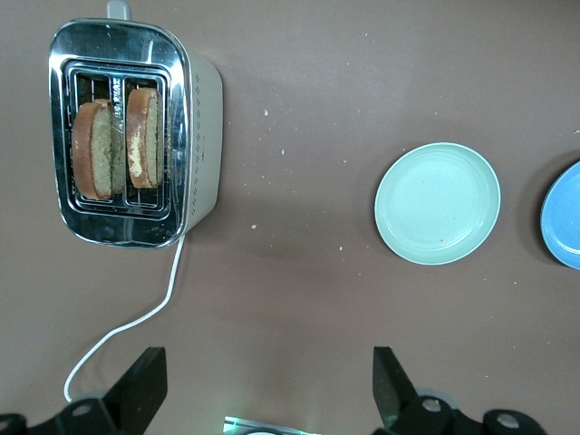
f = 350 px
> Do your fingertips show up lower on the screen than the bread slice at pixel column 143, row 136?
Yes.
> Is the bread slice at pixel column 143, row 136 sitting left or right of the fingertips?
Left.
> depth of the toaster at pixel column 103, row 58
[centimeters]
The depth is 36.0 cm.
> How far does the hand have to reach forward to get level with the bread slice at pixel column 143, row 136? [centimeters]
About 19.2 cm.
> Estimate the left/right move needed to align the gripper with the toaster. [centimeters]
Maybe 18.6 cm left.
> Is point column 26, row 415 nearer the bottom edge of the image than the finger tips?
Yes.
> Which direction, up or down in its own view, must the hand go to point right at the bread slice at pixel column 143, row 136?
Should be up.
